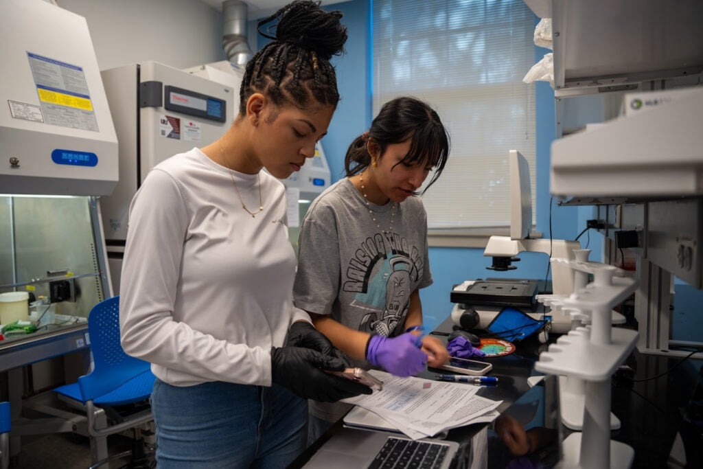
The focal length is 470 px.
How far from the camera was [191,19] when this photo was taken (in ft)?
11.3

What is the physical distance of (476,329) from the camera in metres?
1.53

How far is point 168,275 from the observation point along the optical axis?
0.77 metres

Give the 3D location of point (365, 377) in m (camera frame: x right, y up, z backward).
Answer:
(0.02, -0.24, -0.80)

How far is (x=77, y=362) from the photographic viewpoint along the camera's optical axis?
7.90 ft

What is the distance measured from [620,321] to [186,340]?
0.90m

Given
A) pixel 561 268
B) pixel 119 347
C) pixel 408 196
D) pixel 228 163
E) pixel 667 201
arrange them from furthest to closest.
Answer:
pixel 119 347
pixel 561 268
pixel 408 196
pixel 228 163
pixel 667 201

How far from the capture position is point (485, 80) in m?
3.24

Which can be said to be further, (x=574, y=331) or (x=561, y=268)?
(x=561, y=268)

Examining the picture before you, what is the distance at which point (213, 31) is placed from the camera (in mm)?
3652

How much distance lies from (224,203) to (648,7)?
739 millimetres

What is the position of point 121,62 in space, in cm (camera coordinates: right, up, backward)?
(-140, 104, -288)

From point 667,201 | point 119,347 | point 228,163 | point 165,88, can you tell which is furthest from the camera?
point 165,88

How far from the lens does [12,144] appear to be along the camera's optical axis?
1668 millimetres

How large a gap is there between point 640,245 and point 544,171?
7.06 feet

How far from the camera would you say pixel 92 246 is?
2098 millimetres

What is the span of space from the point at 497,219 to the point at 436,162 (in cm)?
219

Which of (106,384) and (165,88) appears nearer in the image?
(106,384)

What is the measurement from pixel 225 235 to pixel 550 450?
0.65 metres

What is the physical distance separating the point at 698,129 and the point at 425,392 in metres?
0.73

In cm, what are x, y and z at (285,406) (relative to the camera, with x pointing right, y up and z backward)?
(-13, -34, -95)

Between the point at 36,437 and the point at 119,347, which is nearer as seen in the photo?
the point at 119,347

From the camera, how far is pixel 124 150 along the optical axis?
2.34 m
